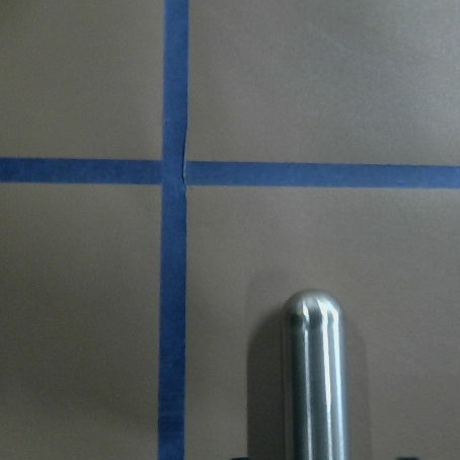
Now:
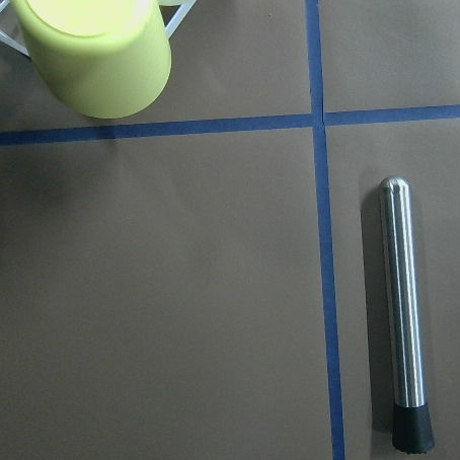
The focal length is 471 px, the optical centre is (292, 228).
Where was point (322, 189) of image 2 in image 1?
[172, 308]
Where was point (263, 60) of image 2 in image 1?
[77, 56]
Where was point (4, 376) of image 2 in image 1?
out of view
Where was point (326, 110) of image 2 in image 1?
[191, 157]
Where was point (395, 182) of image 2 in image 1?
[314, 306]
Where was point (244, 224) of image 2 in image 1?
[2, 371]
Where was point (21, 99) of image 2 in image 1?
out of view
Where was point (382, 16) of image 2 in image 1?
[304, 3]
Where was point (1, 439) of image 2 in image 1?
out of view
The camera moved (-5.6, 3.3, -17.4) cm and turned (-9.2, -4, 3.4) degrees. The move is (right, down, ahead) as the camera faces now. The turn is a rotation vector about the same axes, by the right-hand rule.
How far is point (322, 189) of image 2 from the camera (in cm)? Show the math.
Match in image 1: (172, 308)
Lens distortion: small
With the camera's turn undone = (172, 308) rotated by (9.2, 4, -3.4) degrees = (211, 237)
Disparity in x = 211 - 322 = -111 px
Pixels from centre = 211 - 292 = -81 px
Depth = (focal length × move right - pixels from centre × move ahead) / disparity = (471 × (-5.6) - (-81) × (-17.4)) / (-111) = (-2637.6 - 1409.4) / (-111) = -4047 / (-111) = 36.5 cm
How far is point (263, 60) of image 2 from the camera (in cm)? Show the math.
Match in image 1: (77, 56)
Lens distortion: small
With the camera's turn undone = (77, 56) rotated by (9.2, 4, -3.4) degrees = (89, -16)
Disparity in x = 89 - 263 = -174 px
Pixels from centre = 89 - 292 = -203 px
Depth = (focal length × move right - pixels from centre × move ahead) / disparity = (471 × (-5.6) - (-203) × (-17.4)) / (-174) = (-2637.6 - 3532.2) / (-174) = -6169.8 / (-174) = 35.5 cm
